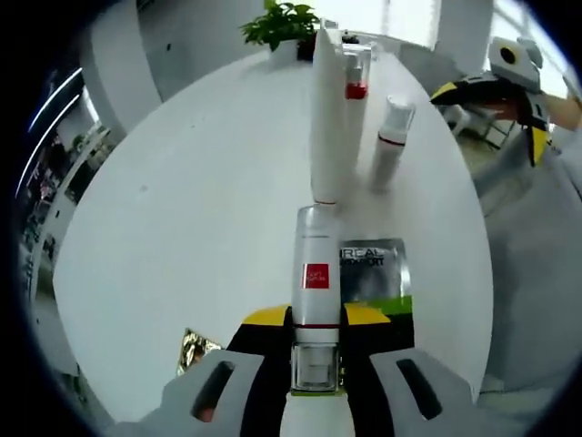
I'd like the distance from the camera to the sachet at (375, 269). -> 18.1 cm
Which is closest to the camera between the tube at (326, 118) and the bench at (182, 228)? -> the tube
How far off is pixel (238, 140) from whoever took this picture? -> 31.1 cm
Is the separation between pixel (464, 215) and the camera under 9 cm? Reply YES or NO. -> NO
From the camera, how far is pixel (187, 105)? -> 49.2 cm
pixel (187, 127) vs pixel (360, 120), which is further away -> pixel (187, 127)
